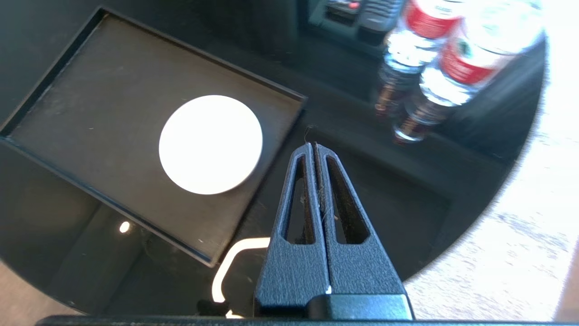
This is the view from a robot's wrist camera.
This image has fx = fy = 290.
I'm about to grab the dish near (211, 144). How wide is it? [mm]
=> 124 mm
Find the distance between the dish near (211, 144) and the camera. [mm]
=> 369 mm
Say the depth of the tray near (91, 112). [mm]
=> 414 mm
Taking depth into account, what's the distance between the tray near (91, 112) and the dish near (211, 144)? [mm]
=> 197 mm
